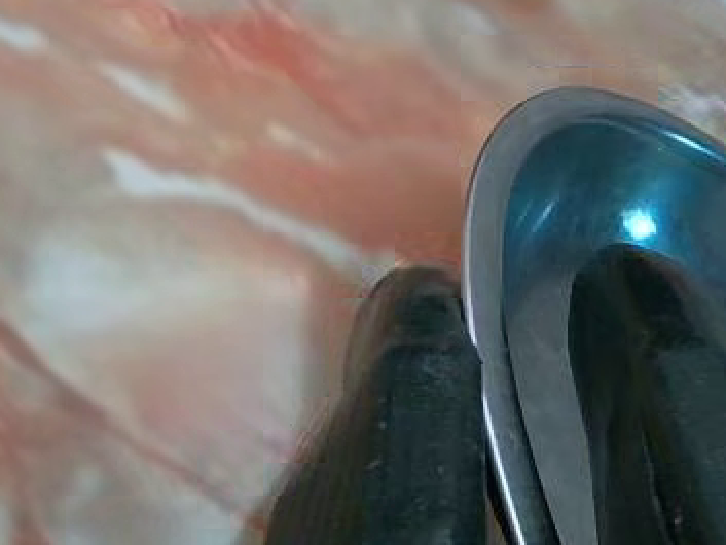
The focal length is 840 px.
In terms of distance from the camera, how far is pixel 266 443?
14.8 cm

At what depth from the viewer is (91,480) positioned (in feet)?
0.437

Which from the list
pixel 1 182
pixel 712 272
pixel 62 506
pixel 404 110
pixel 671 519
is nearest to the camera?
pixel 671 519

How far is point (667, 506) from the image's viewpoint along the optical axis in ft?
0.199

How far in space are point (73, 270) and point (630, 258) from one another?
0.343 feet

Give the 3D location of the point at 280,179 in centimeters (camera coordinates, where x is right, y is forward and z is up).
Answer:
(-1.8, 19.6, 2.1)

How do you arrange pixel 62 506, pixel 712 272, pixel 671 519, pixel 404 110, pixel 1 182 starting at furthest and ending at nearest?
pixel 404 110, pixel 712 272, pixel 1 182, pixel 62 506, pixel 671 519

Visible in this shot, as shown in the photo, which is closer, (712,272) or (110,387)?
(110,387)

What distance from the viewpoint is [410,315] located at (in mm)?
87

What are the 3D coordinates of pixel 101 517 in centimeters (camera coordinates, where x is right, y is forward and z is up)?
(-3.8, 13.0, -3.6)

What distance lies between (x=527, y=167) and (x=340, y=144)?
0.079m

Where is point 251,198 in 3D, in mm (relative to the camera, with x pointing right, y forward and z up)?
(-24, 189, 16)

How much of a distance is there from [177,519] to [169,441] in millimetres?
14

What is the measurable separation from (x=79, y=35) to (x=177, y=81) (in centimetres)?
2.4

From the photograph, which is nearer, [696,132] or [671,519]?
[671,519]

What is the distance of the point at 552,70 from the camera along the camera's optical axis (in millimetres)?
288

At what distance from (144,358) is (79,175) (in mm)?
46

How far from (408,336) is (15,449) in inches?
3.09

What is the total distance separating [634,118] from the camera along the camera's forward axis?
0.173 meters

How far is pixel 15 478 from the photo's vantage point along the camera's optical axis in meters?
0.129

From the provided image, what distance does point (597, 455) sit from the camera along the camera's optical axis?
3.19 inches

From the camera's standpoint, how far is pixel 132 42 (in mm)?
210
